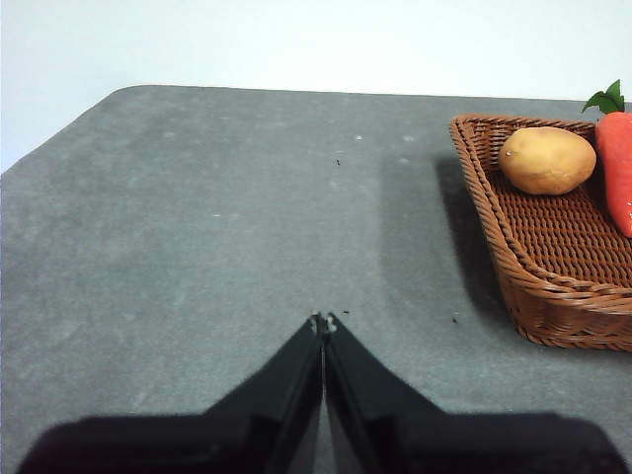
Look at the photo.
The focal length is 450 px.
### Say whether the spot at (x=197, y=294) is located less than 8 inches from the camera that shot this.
No.

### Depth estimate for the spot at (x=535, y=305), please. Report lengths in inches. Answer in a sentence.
The camera is separated from the spot at (x=535, y=305) by 10.1 inches.

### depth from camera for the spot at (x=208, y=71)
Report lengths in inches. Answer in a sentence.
The image puts the spot at (x=208, y=71) at a depth of 27.8 inches.

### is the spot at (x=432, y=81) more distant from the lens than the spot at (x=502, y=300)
Yes.

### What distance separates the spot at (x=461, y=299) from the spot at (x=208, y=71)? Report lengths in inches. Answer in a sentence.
distance from the spot at (x=461, y=299) to the spot at (x=208, y=71) is roughly 22.3 inches

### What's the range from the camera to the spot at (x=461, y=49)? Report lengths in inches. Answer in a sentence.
The distance between the lens and the spot at (x=461, y=49) is 27.1 inches.

